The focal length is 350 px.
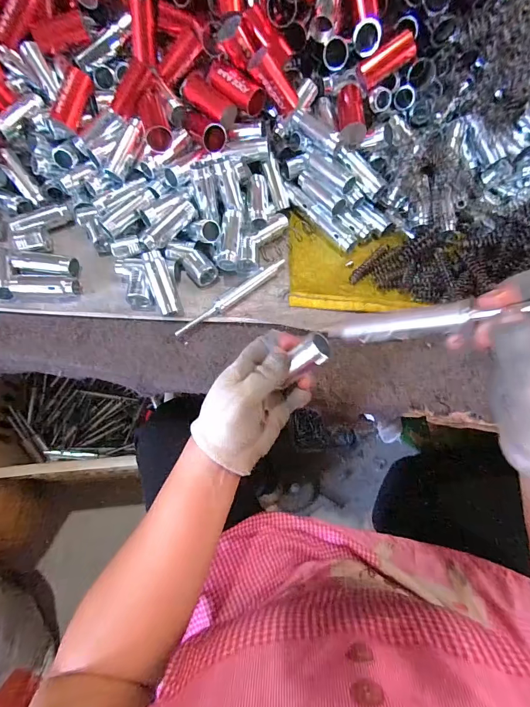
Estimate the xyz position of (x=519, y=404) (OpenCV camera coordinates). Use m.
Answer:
(0.138, 0.027, 0.190)

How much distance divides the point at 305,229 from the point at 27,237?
33.8 cm

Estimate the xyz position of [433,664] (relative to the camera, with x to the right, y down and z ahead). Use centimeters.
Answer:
(10.2, 18.9, 21.3)

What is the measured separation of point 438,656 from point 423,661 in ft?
0.043

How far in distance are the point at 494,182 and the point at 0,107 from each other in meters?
0.607

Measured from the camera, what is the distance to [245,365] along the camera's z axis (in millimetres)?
305

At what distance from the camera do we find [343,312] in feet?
1.350

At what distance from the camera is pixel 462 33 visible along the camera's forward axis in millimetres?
404

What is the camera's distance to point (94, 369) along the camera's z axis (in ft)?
1.247

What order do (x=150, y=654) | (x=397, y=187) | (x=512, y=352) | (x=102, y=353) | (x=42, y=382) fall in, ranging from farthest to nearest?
(x=42, y=382), (x=397, y=187), (x=102, y=353), (x=150, y=654), (x=512, y=352)

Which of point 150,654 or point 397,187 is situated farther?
point 397,187

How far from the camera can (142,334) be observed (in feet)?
1.303

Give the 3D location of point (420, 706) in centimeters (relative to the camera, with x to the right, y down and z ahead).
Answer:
(8.1, 18.4, 18.3)

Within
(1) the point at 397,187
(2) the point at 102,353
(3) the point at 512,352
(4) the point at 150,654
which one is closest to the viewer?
(3) the point at 512,352

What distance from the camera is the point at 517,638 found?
0.393 m

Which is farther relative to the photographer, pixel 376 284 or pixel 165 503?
pixel 376 284

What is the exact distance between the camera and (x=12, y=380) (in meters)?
0.719

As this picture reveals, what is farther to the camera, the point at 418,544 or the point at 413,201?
the point at 418,544

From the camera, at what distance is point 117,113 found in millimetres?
421

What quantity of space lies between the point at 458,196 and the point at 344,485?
0.703 m

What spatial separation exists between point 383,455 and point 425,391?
0.595m

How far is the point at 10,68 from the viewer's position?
45.2 centimetres

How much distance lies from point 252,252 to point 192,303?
0.311 ft
